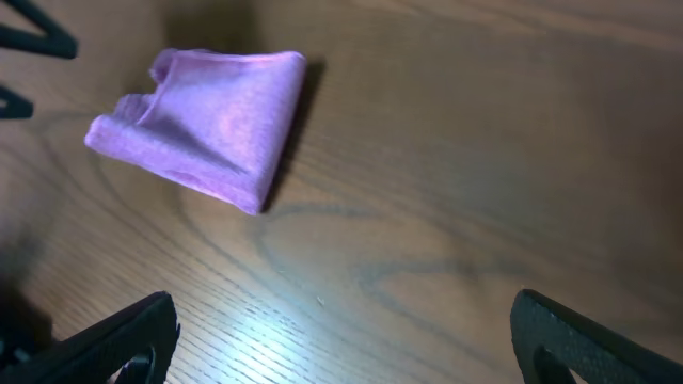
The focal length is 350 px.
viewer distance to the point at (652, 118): 23.4 centimeters
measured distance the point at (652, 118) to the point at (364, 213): 20.7 centimeters
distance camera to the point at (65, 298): 30.6 centimeters
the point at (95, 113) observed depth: 36.1 centimeters
